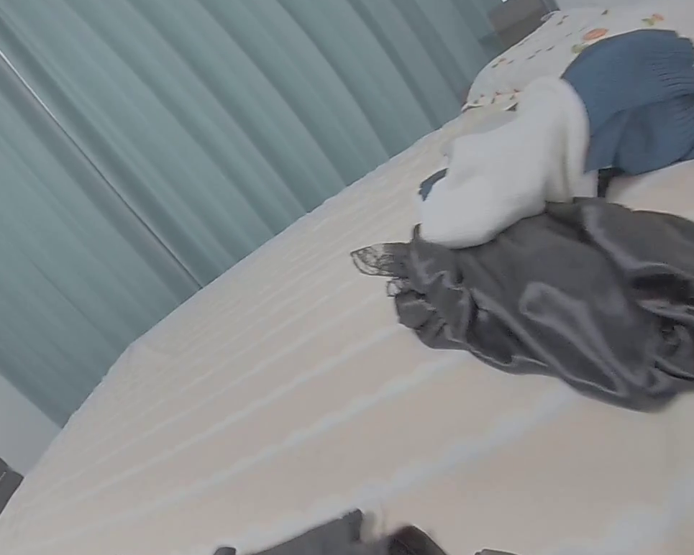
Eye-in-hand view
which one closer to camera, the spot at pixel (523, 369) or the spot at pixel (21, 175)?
spot at pixel (523, 369)
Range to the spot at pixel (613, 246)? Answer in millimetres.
183
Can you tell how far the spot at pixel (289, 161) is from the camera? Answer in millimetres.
1499
